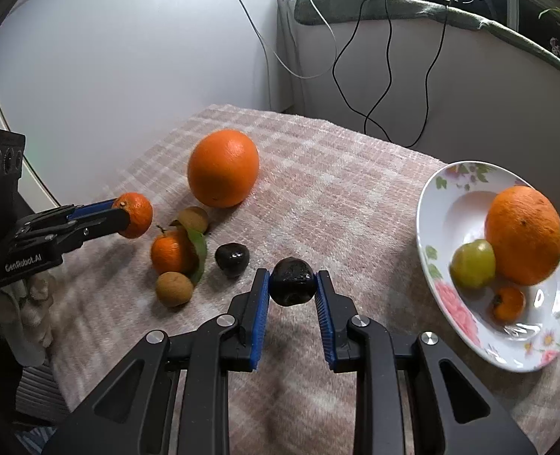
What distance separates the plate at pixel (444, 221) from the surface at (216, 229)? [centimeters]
18.4
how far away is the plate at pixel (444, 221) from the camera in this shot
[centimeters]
13.8
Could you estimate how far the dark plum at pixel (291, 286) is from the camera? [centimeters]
10.9
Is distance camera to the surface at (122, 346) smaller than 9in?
Yep.
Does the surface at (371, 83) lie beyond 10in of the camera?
Yep.
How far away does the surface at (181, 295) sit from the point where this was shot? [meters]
0.144
